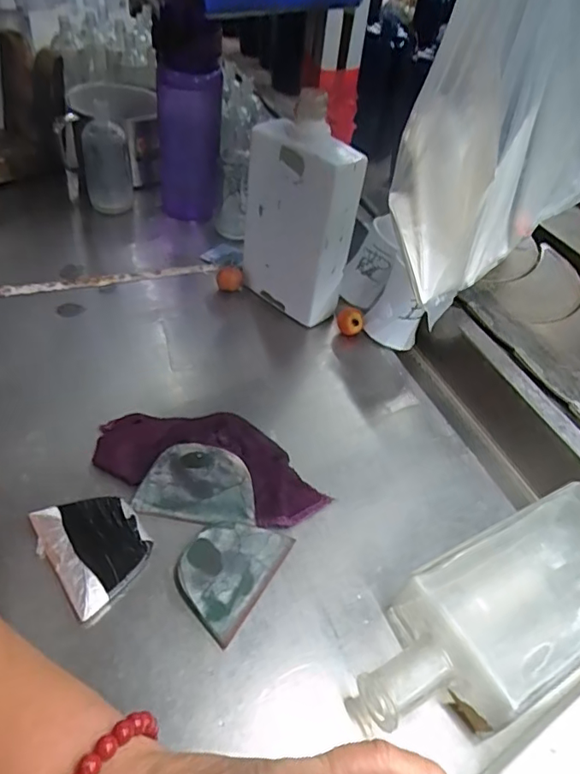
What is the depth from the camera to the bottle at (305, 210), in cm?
53.4
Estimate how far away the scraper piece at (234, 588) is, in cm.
36.2
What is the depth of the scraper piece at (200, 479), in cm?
39.4
